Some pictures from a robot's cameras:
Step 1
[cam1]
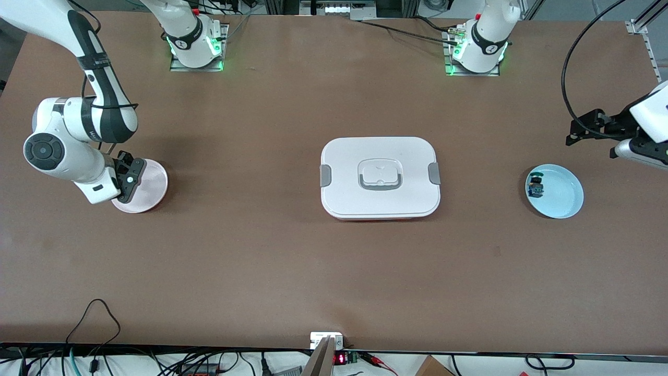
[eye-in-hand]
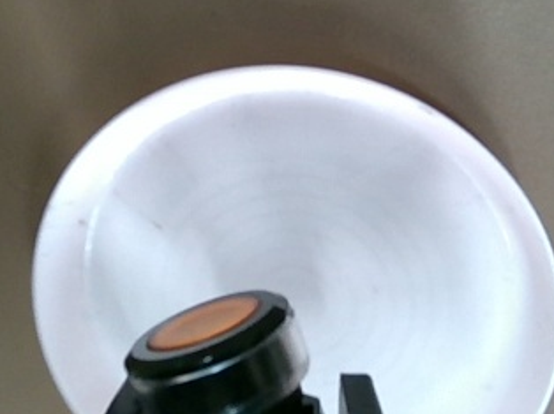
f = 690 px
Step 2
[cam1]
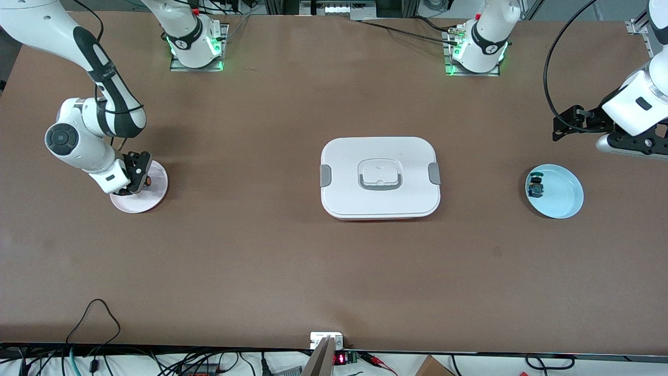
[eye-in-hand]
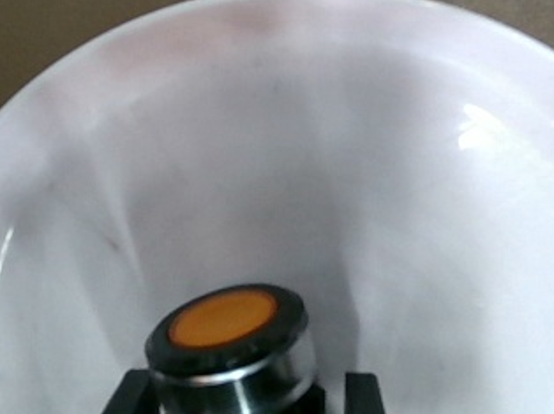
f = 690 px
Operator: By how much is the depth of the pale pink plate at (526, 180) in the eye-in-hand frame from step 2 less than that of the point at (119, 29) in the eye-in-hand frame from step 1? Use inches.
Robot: 3.5 inches
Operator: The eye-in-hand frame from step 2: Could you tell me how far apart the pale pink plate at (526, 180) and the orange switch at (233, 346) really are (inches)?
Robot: 2.7 inches
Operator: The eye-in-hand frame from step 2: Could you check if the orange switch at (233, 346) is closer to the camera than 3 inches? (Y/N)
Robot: N
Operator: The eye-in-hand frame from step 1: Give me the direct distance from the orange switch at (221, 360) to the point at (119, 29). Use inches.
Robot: 5.5 inches
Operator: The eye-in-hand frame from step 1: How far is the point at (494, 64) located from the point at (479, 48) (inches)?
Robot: 0.3 inches
